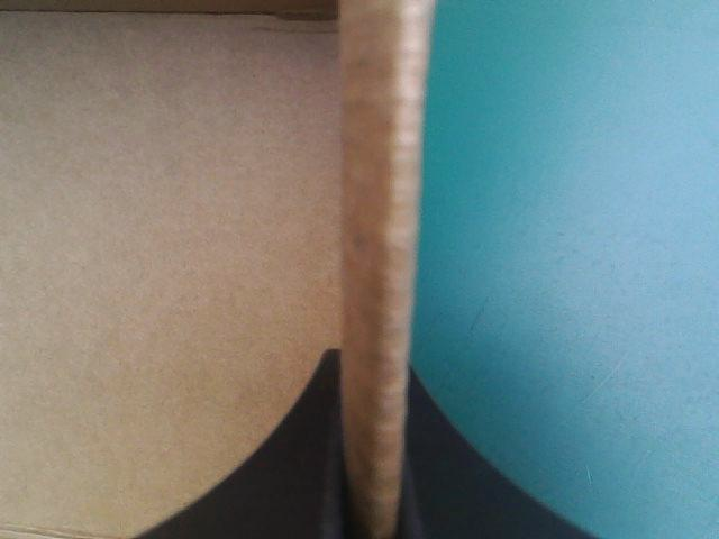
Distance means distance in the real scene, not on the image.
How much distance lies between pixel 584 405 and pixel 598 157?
0.551 ft

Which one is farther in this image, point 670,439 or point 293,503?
point 670,439

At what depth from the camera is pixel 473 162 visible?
16.57 inches

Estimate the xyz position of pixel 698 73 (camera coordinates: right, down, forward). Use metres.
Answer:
(0.232, -0.116, 0.382)

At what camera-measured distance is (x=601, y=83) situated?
0.405 metres

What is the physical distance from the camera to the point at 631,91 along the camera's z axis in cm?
39.5

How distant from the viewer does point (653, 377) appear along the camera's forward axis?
33.4 cm

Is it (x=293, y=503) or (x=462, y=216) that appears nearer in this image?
(x=293, y=503)

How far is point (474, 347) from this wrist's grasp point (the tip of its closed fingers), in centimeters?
26.8

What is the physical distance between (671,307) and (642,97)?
5.89 inches

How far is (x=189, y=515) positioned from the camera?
0.062 metres

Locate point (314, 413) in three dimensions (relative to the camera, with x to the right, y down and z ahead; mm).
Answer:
(-7, 28, 90)

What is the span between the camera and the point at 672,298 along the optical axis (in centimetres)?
34.4

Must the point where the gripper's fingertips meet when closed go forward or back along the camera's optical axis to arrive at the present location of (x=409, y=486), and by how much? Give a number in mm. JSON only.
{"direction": "back", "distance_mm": 50}

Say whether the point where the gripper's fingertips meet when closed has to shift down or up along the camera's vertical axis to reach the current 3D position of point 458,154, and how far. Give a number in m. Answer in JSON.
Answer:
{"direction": "up", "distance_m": 0.101}

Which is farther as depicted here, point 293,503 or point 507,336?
point 507,336

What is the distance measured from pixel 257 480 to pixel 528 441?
314 millimetres

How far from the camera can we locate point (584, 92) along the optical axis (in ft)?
1.337

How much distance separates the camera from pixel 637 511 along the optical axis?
31.6 cm

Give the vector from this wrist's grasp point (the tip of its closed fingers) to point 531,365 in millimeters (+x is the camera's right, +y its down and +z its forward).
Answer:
(111, 47, 238)

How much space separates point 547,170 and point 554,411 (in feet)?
0.544

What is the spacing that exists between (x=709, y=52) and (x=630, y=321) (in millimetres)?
197

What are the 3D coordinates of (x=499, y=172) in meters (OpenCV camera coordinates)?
(0.104, -0.053, 0.411)

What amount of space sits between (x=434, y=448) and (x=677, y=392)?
0.308m

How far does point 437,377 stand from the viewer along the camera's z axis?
379mm
